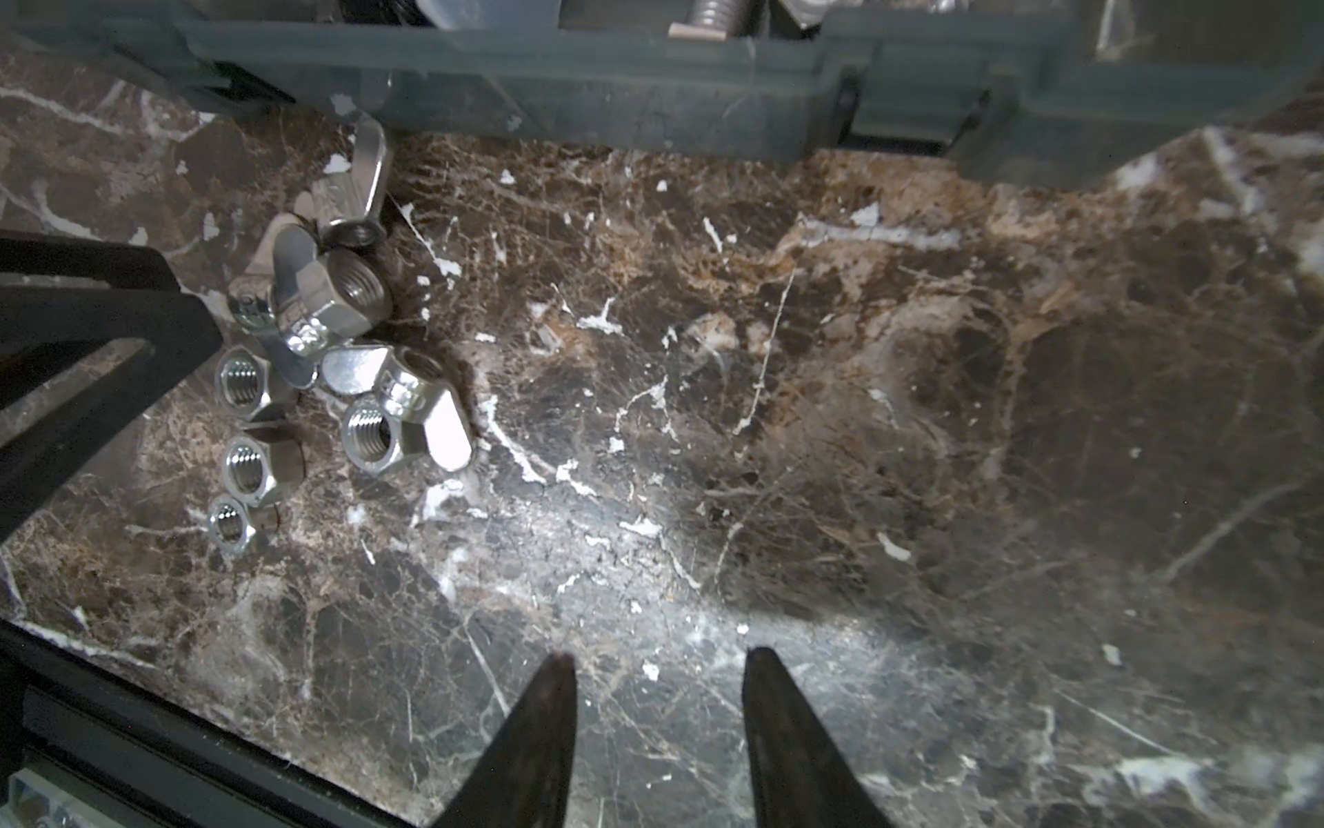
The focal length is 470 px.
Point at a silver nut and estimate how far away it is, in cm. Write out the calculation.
Pixel: (264, 458)
Edge pixels: (247, 432), (276, 501)
Size in the image = √((276 − 247)² + (501 − 432)²) = 75 px
True size ≈ 2.5 cm
Distance = focal length × true size / size in the image = 470 × 2.5 / 75 = 15.7 cm
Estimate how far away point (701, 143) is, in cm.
12.6
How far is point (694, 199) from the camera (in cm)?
13.8
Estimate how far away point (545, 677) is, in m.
0.085
